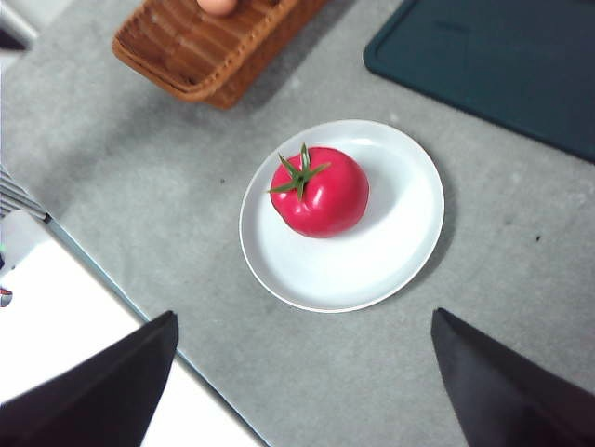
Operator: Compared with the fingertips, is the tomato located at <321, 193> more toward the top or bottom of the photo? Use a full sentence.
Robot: The tomato located at <321, 193> is nearer the top of the photo than the fingertips.
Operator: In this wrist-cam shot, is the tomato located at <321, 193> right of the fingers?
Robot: yes
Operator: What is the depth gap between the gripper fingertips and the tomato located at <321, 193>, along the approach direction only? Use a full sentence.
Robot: The fingertips would draw even with the tomato located at <321, 193> after a forward move of 0.214 m.
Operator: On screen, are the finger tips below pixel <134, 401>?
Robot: No.
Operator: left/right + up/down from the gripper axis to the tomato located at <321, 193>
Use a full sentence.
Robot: To line the gripper up with the tomato located at <321, 193> in its own frame, it should move 0.013 m right and 0.027 m down.
